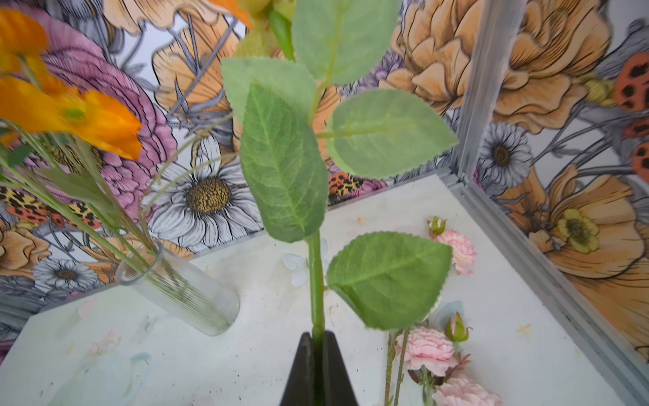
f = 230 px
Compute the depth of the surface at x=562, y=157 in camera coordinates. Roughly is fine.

Somewhere near 33 centimetres.

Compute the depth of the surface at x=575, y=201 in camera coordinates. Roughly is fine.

Somewhere near 33 centimetres.

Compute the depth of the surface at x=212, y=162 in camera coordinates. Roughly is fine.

Somewhere near 44 centimetres.

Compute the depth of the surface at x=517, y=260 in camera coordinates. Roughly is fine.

Somewhere near 39 centimetres.

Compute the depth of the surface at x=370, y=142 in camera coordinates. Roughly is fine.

Somewhere near 9 centimetres.

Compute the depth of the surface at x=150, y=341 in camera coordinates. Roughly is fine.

Somewhere near 46 centimetres.

